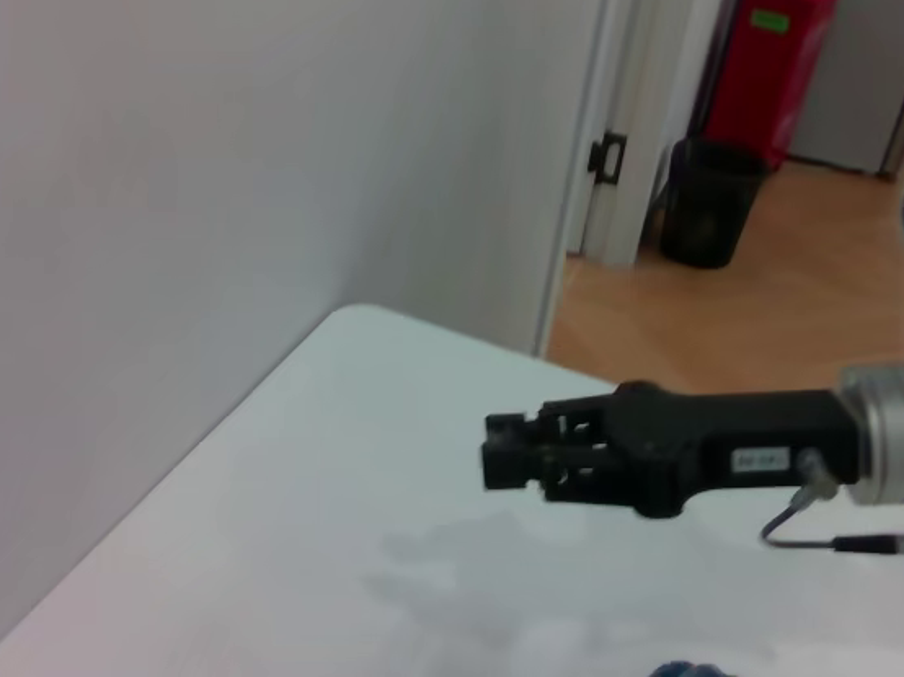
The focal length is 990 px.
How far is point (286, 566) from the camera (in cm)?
51.5
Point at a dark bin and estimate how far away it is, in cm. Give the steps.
Pixel: (717, 178)
Edge pixels: (701, 265), (723, 144)
Apparent span = √((723 - 701)² + (265 - 144)²) = 123 px
Real span ≈ 29.4 cm
Depth = focal length × real span / apparent span = 990 × 29.4 / 123 = 236.6 cm
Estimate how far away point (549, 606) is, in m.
0.51
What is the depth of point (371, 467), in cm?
58.2
